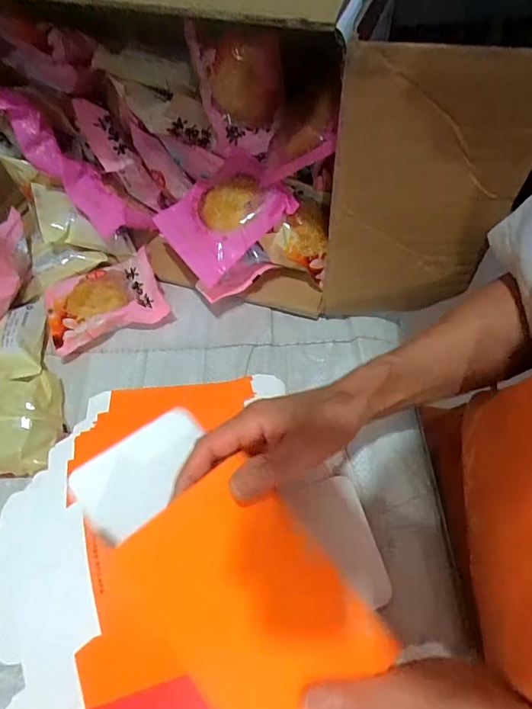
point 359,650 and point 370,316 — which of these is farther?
point 370,316

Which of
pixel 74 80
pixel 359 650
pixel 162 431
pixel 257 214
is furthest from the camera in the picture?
pixel 74 80

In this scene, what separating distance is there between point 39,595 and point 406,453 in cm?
31.4

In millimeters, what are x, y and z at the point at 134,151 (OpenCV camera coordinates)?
(-142, -219, 514)

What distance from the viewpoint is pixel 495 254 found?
0.384 meters

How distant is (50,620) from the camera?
350 mm

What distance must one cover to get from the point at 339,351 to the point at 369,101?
23.7 centimetres

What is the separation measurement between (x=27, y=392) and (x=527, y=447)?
1.327ft

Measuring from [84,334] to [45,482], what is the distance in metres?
0.150

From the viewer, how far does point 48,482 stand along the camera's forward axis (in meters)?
0.396

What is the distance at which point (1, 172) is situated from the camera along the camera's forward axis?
0.532 m

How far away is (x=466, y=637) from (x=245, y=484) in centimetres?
21.9

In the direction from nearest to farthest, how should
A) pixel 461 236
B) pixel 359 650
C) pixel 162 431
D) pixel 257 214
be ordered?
pixel 359 650 < pixel 162 431 < pixel 461 236 < pixel 257 214

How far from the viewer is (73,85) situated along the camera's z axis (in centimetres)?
51.9

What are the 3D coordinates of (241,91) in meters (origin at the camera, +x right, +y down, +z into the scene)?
(-0.022, -0.242, 0.438)

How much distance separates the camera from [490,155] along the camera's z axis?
0.315m

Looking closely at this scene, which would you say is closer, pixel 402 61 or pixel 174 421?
pixel 402 61

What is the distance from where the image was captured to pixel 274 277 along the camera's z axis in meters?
0.511

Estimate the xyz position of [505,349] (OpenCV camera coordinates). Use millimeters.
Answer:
(184, -4, 365)

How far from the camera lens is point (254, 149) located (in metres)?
0.493

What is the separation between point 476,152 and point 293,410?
0.687 feet

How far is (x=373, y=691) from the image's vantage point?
25.6cm
